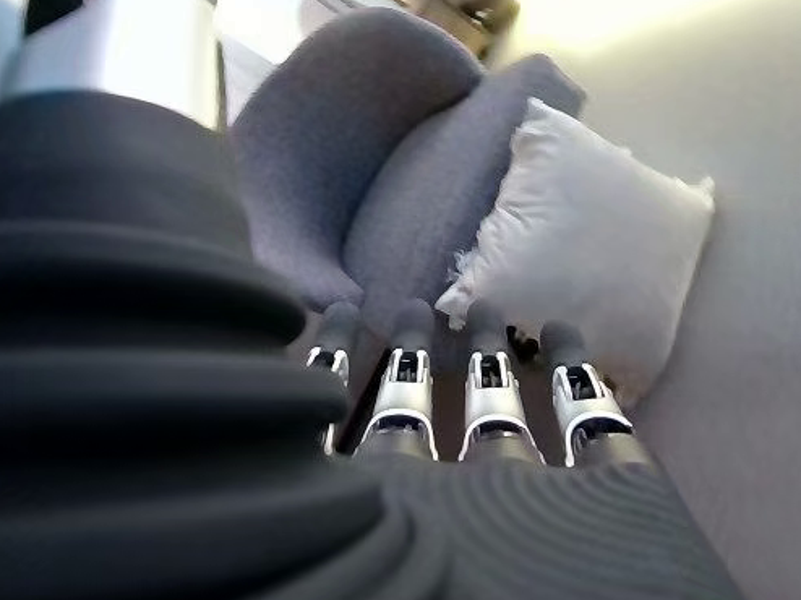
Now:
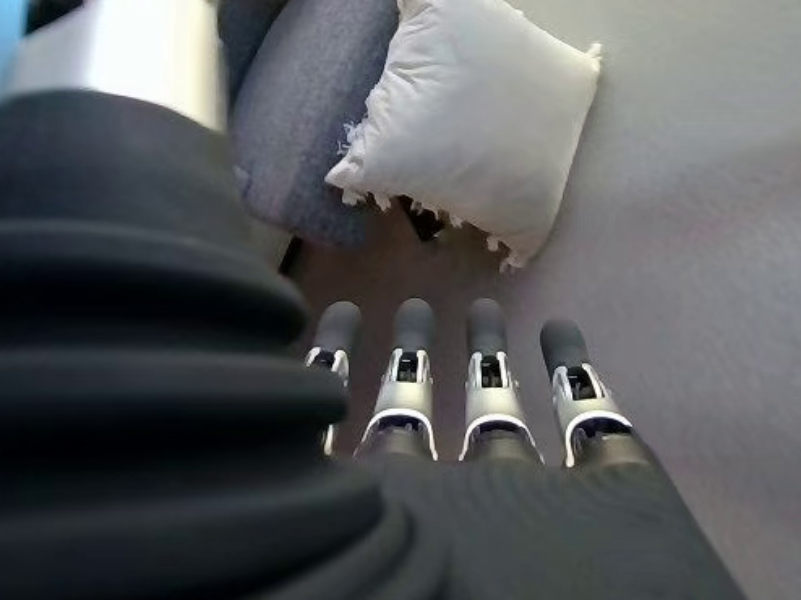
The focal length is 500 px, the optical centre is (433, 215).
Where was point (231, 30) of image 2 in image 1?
[358, 155]
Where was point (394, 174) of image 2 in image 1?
[501, 304]
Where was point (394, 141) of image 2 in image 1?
[503, 274]
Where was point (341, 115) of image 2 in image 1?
[453, 245]
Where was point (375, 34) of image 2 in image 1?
[488, 173]
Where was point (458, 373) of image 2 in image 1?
hidden
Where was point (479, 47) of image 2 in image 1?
[587, 189]
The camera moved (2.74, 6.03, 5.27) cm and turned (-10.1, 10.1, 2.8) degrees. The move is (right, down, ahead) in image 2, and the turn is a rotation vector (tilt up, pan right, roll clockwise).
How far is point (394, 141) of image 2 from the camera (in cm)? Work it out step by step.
In image 1: (503, 274)
Lens distortion: small
Without the rotation = (503, 274) rotated by (10.1, -10.1, -2.8) degrees = (415, 184)
Disparity in y = 184 - 141 = 43 px
Pixels from centre = 184 - 215 = -31 px
Depth = (focal length × move down - pixels from centre × move ahead) / disparity = (500 × 6.03 - (-31) × 5.27) / 43 = (3015 - (-163.37)) / 43 = 3178.37 / 43 = 73.9 cm
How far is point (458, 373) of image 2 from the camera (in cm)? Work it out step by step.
In image 1: hidden, so can't triangulate
Depth ≈ 90.7 cm
